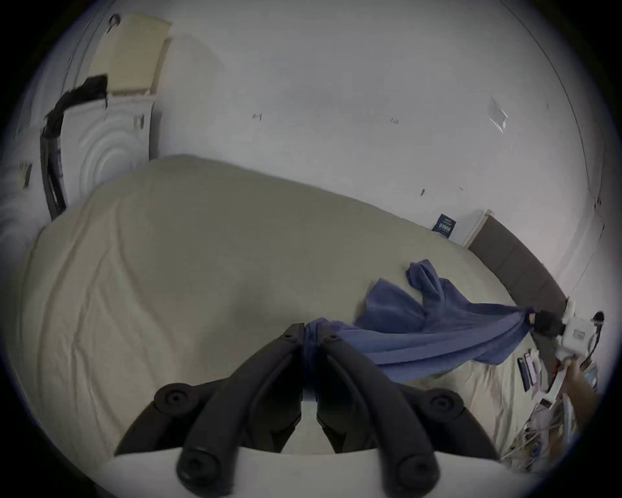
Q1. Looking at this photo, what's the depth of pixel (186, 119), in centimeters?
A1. Approximately 66.8cm.

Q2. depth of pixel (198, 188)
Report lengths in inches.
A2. Approximately 19.3in.

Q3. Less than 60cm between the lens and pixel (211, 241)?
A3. Yes.

